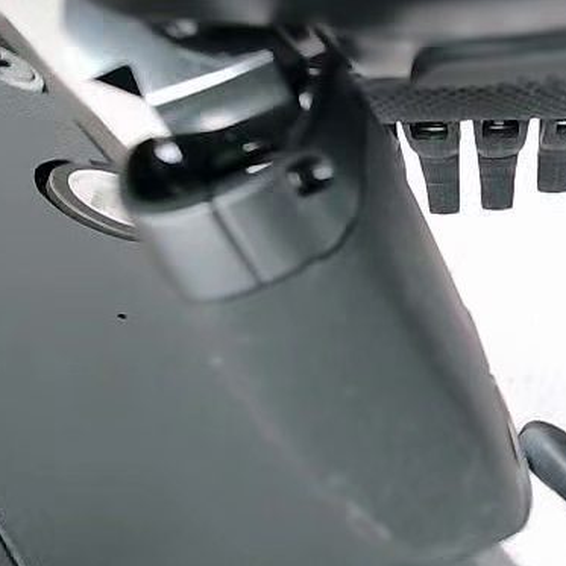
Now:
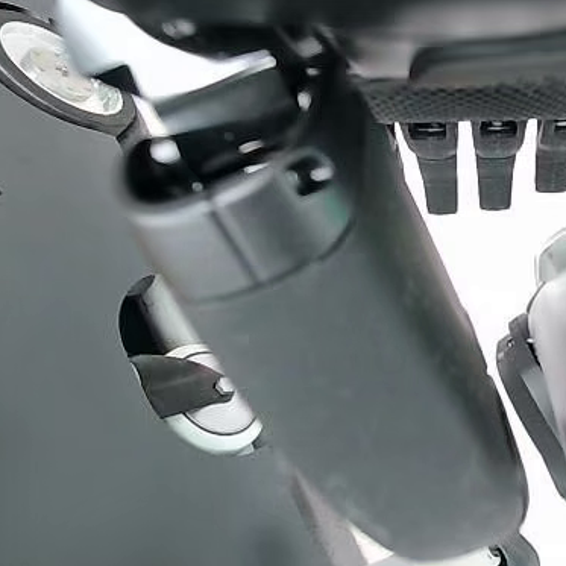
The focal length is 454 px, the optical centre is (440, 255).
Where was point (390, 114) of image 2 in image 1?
on the gripper
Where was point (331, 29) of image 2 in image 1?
on the gripper
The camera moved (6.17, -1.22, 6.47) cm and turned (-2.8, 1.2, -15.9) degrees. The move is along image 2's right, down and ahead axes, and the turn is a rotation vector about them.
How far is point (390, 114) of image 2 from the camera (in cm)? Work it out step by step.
Same point in image 1: it moves with the camera, so can't triangulate
Depth ≈ 8.4 cm
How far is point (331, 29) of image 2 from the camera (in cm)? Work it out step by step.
Same point in image 1: it moves with the camera, so can't triangulate
Depth ≈ 5.3 cm
